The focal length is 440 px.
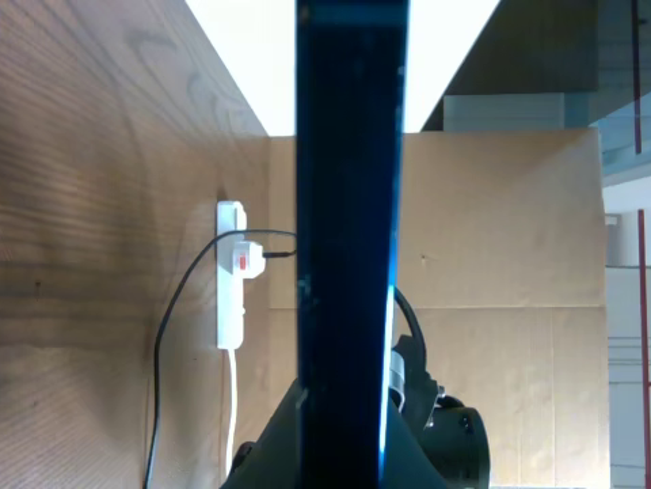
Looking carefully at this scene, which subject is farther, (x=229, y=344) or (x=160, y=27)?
(x=229, y=344)

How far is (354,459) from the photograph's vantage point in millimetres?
60

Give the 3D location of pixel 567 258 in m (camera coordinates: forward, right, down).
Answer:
(0.969, 0.545, 0.032)

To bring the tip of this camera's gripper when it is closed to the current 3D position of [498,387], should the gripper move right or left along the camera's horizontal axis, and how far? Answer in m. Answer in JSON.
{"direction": "right", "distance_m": 0.391}

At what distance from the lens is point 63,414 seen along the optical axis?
0.916 ft

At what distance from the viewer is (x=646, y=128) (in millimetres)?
2793

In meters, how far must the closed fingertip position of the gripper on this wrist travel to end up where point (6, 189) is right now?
0.23

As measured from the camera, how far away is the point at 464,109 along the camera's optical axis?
2.47 meters

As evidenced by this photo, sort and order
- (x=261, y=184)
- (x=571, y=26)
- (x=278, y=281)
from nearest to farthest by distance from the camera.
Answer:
(x=261, y=184) → (x=278, y=281) → (x=571, y=26)

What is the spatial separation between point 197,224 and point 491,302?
28.05 inches

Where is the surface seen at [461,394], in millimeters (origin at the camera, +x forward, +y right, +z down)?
(992, 311, 342)

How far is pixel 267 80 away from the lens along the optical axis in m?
0.72

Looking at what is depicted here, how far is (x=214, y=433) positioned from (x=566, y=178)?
882 millimetres

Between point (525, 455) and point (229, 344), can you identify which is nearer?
point (229, 344)

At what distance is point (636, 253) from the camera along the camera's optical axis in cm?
285.5

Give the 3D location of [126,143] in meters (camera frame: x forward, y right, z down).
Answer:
(0.365, -0.162, -0.083)

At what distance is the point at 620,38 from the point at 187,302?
3372 mm

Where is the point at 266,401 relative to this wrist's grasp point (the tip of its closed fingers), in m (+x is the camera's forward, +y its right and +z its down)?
(0.892, -0.133, 0.316)

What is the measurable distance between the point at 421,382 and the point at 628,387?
11.367 ft

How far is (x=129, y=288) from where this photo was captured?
36.8cm

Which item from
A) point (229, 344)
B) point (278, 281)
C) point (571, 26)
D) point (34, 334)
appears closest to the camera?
point (34, 334)

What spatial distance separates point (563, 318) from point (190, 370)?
0.83 metres

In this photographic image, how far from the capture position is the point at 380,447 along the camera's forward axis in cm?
6.0

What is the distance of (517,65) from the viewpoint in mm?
2326

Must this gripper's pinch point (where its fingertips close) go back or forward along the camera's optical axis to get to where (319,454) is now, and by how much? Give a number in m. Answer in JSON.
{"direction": "back", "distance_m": 0.035}

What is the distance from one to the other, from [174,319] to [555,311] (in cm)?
85.0

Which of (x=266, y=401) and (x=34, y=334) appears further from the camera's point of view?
(x=266, y=401)
